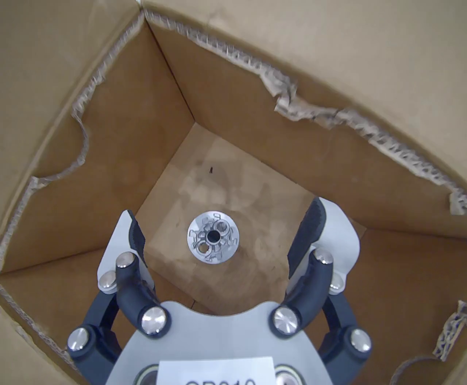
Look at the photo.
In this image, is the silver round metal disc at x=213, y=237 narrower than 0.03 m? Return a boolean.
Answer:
False
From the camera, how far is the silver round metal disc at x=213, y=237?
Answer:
Around 0.231 m.
